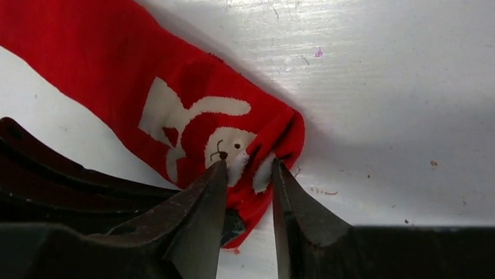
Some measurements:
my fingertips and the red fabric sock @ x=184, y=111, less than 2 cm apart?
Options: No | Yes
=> No
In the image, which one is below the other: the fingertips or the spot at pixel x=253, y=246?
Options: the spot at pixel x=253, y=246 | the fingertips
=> the spot at pixel x=253, y=246
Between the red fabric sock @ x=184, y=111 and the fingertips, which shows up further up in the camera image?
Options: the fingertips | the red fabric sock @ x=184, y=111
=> the red fabric sock @ x=184, y=111
